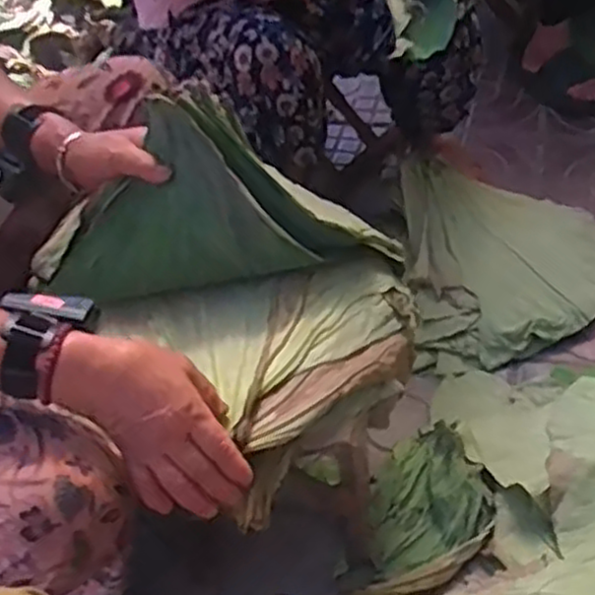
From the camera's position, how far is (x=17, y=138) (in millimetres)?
815

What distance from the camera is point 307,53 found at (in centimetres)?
106.7

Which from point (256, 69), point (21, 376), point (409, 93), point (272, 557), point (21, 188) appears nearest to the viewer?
point (21, 376)

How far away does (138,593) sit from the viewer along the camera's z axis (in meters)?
0.926

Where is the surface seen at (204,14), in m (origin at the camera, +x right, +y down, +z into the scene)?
(-0.135, -0.424, 1.202)

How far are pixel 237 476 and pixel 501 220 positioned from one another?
2.649ft

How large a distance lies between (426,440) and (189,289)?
0.420m

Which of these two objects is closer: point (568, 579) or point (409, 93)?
point (568, 579)

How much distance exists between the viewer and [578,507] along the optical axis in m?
0.852

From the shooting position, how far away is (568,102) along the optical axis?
5.377 feet

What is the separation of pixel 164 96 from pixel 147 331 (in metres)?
0.222

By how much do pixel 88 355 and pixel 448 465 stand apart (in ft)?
1.714

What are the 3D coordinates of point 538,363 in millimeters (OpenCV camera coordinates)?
(368, 102, 1134)

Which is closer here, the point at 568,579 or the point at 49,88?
the point at 568,579

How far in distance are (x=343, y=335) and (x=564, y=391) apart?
42.9cm

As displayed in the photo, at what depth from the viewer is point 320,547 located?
0.937 metres

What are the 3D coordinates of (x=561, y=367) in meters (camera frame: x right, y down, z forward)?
(0.404, 0.108, 1.130)

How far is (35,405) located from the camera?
2.123 ft

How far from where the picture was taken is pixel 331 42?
1.311 metres

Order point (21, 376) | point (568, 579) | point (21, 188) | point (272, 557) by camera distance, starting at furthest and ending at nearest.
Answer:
1. point (272, 557)
2. point (21, 188)
3. point (568, 579)
4. point (21, 376)

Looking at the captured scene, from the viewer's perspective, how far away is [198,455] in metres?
0.607

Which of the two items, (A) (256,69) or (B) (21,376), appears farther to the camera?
(A) (256,69)

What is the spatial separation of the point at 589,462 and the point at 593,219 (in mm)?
586
